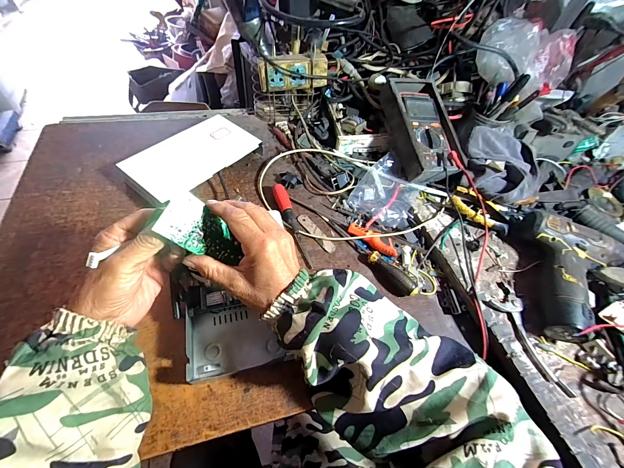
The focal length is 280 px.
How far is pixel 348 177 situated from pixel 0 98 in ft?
7.920

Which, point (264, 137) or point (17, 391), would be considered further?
point (264, 137)

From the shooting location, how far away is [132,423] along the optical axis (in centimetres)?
26.2

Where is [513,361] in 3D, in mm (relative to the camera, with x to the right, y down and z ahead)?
(266, 169, 364)

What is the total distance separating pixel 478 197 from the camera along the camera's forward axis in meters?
0.482

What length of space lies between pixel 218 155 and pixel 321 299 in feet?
1.193

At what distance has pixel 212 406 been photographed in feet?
1.051

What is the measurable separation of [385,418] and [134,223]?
0.343 m

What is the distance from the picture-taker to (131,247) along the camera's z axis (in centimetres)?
27.1

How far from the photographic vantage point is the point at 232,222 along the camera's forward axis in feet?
0.907

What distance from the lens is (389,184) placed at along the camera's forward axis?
1.789 ft

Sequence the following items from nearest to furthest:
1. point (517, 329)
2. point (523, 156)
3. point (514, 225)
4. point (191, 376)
1. point (191, 376)
2. point (517, 329)
3. point (514, 225)
4. point (523, 156)

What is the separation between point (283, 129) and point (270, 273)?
424 mm

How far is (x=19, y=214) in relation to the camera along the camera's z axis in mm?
431

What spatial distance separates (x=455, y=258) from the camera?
1.457ft

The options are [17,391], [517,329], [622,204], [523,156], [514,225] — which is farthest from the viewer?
[622,204]

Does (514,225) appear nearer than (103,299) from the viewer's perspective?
No

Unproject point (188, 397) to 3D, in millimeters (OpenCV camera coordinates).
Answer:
(-144, 191, 322)

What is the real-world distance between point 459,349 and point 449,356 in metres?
0.023

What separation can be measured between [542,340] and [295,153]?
1.659ft

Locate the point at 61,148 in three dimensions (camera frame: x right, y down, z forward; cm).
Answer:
(-46.7, -15.9, 51.4)

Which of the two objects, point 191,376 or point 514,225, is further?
point 514,225

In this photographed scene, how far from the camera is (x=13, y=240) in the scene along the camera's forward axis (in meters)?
0.402
